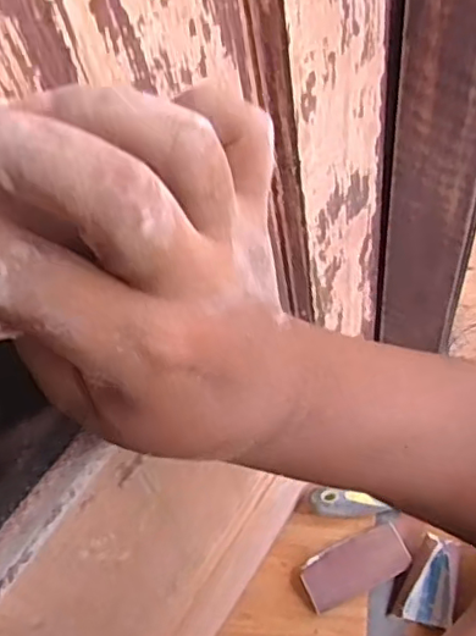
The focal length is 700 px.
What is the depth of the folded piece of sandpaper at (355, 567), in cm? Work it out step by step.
Endpoints: (304, 591), (404, 540)
True span ≈ 10.8 cm
Span in pixels = √((404 - 304)² + (591 - 540)²) = 112 px
Depth = focal length · true span / span in pixels = 700 · 10.8 / 112 = 67.5 cm
